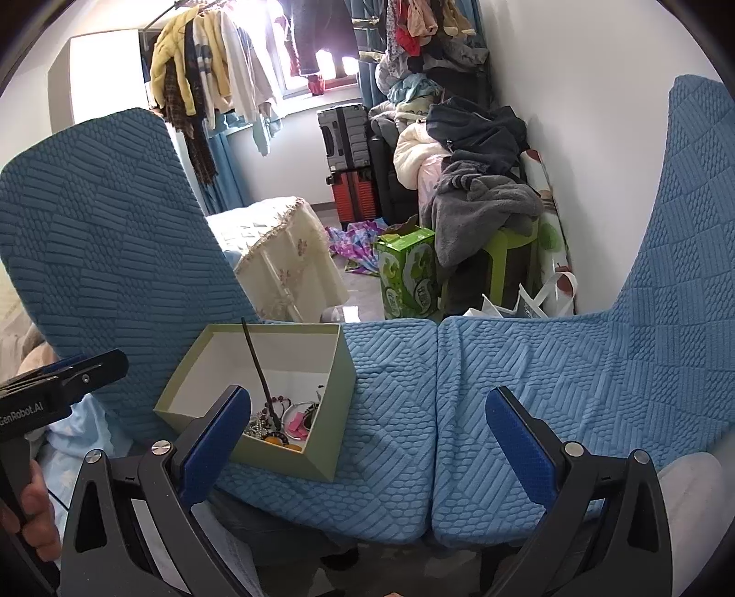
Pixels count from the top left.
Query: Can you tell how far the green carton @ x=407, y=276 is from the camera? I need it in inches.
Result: 37.0 in
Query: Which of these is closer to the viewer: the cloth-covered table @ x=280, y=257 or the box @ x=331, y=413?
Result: The box
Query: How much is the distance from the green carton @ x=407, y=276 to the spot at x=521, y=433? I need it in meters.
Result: 0.880 m
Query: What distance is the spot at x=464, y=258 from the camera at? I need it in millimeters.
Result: 766 mm
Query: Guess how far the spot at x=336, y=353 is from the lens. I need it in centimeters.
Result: 33.3 cm
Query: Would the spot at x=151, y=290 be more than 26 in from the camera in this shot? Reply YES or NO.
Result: NO
